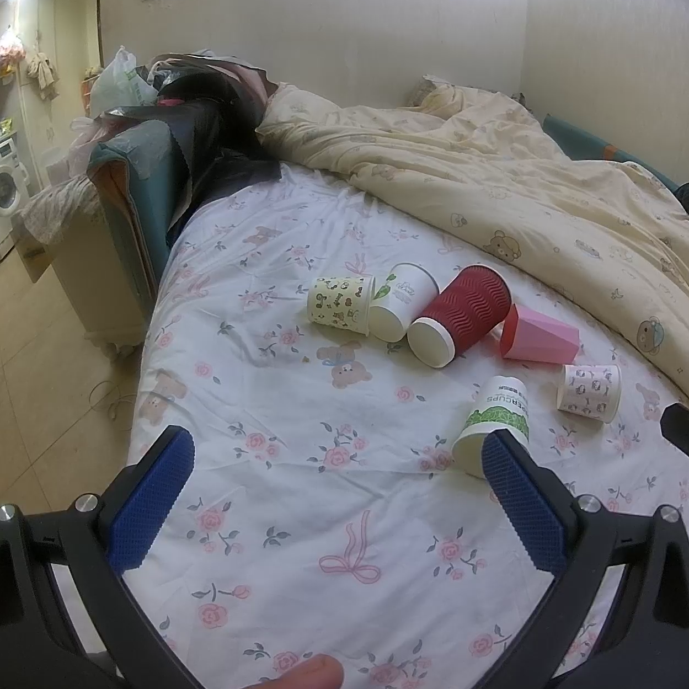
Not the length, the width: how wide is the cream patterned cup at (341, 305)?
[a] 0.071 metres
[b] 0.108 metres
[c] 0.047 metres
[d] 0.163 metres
a
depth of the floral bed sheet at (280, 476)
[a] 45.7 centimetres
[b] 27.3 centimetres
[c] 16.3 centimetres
b
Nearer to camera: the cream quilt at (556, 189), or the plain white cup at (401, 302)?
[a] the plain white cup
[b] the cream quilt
a
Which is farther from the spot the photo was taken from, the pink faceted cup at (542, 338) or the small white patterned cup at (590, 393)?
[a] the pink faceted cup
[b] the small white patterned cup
a
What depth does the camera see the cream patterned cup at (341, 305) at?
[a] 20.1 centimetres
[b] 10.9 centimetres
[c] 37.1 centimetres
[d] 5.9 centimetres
c
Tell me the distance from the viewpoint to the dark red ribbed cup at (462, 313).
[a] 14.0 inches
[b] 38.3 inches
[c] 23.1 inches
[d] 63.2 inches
a
